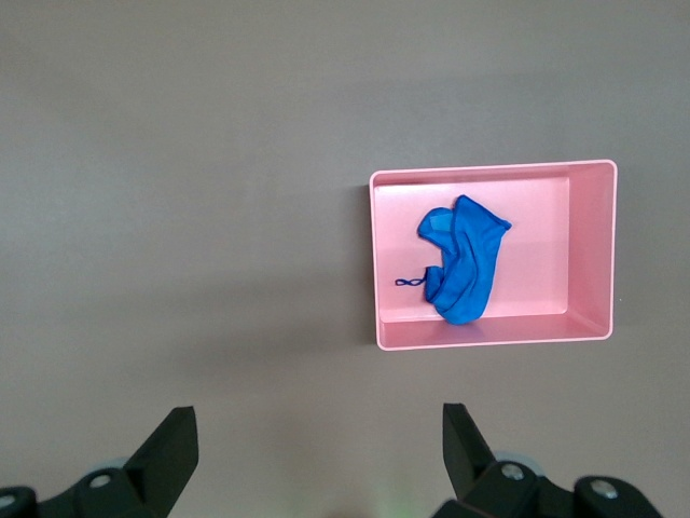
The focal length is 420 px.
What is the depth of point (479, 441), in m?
0.122
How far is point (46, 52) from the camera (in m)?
0.618
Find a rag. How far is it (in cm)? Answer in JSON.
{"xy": [464, 264], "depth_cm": 62.2}
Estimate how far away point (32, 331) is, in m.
0.674
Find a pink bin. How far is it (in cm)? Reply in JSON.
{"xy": [598, 248], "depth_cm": 57.5}
